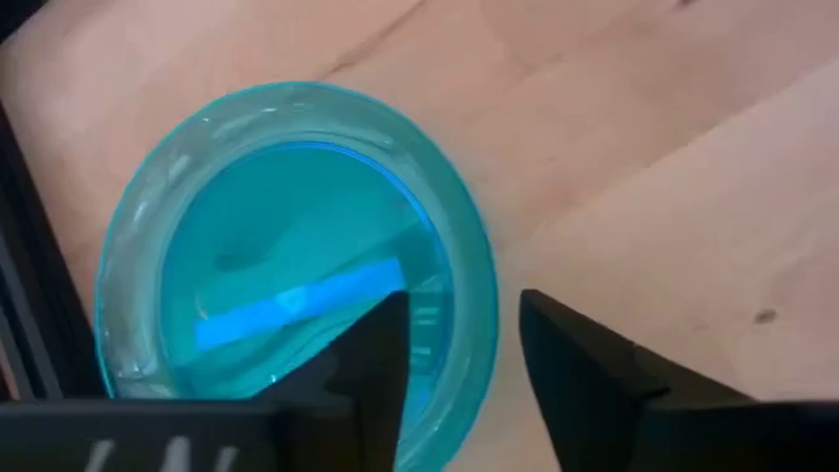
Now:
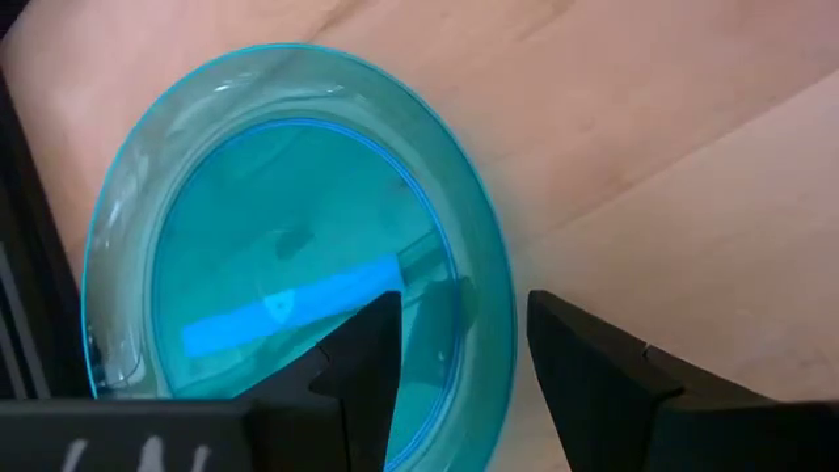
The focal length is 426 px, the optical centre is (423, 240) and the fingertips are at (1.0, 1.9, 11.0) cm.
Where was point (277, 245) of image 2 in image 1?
[284, 245]
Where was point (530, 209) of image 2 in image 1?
[506, 220]
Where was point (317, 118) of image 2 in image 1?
[331, 141]
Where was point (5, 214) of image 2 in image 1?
[4, 218]
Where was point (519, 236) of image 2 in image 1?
[499, 242]
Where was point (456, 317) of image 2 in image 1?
[447, 311]
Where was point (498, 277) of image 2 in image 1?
[486, 276]
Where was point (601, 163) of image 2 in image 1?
[560, 186]
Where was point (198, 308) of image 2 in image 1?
[208, 303]
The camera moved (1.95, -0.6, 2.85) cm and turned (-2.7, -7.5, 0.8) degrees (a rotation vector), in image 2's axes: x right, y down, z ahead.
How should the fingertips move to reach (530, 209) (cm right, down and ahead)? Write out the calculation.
In image 1: (506, 220)
Lens distortion: small
Without the rotation = (506, 220) rotated by (2.7, 7.5, -0.8) degrees = (566, 197)
Parallax in x = 566 - 530 = 36 px
Pixels from centre = 566 - 423 = 143 px
Depth = (focal length * move right - pixels from centre * move ahead) / parallax = (426 * 1.95 - 143 * 2.85) / 36 = (830.7 - 407.55) / 36 = 423.15 / 36 = 11.8 cm
Right of the camera = (x - centre x) * depth / focal length = (530 - 423) * 11.8 / 426 = 3.0 cm
Down from the camera = (y - centre y) * depth / focal length = (209 - 240) * 11.8 / 426 = -0.9 cm
From the fingertips = (right, down, depth) - fingertips = (3.0, -0.9, 11.8) - (1.0, 1.9, 11.0) = (2.0, -2.8, 0.8) cm
Is that point where the fingertips would close? no
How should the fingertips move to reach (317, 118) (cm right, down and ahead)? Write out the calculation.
In image 1: (331, 141)
Lens distortion: small
Without the rotation = (331, 141) rotated by (2.7, 7.5, -0.8) degrees = (386, 123)
Parallax in x = 386 - 317 = 69 px
Pixels from centre = 386 - 423 = -37 px
Depth = (focal length * move right - pixels from centre * move ahead) / parallax = (426 * 1.95 - (-37) * 2.85) / 69 = (830.7 - (-105.45)) / 69 = 936.15 / 69 = 13.6 cm
Right of the camera = (x - centre x) * depth / focal length = (317 - 423) * 13.6 / 426 = -3.4 cm
Down from the camera = (y - centre y) * depth / focal length = (118 - 240) * 13.6 / 426 = -3.9 cm
From the fingertips = (right, down, depth) - fingertips = (-3.4, -3.9, 13.6) - (1.0, 1.9, 11.0) = (-4.4, -5.8, 2.6) cm
Is that point where the fingertips would close? no
